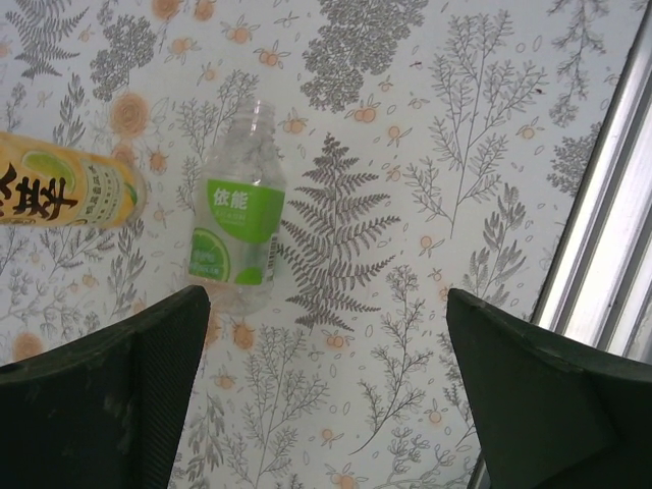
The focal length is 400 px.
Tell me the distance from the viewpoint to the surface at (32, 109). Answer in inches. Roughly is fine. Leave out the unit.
16
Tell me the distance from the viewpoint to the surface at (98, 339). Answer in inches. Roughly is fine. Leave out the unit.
4
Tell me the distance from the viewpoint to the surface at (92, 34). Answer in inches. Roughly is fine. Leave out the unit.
15
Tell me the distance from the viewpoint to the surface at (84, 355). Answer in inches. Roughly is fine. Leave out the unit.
3
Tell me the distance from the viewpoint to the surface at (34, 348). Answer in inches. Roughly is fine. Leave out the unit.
16
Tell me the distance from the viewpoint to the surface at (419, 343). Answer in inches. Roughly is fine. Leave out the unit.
12
